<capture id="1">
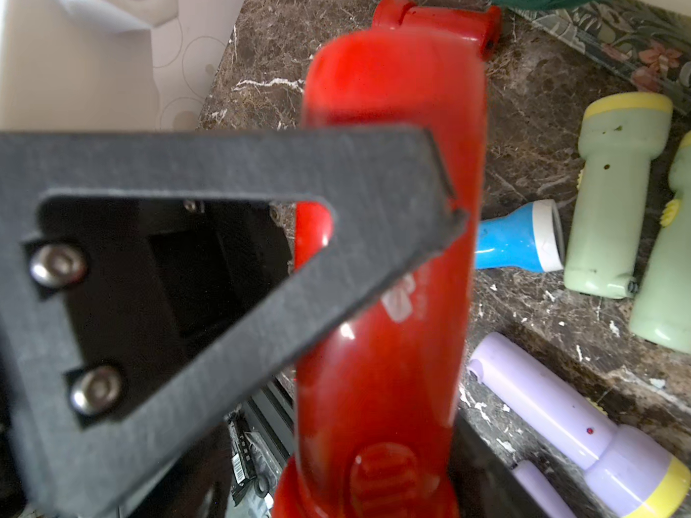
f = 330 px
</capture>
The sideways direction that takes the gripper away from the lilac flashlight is left.
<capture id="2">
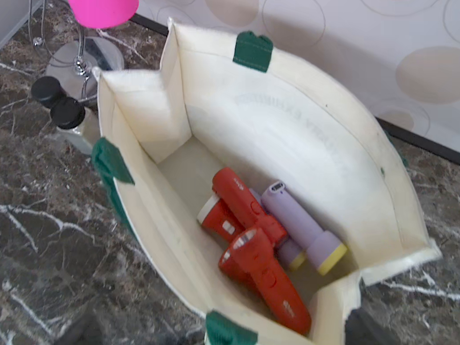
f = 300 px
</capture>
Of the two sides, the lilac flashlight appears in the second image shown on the right.
